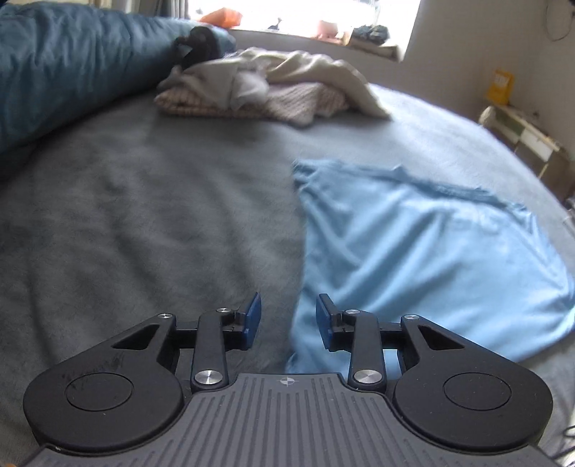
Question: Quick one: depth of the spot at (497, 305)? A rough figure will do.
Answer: 9 in.

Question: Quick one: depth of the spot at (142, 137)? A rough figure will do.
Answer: 13 in.

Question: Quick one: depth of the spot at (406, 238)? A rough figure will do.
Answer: 10 in.

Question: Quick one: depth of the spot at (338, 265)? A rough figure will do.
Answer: 9 in.

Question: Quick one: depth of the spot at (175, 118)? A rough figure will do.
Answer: 16 in.

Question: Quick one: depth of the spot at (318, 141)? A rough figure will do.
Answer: 16 in.

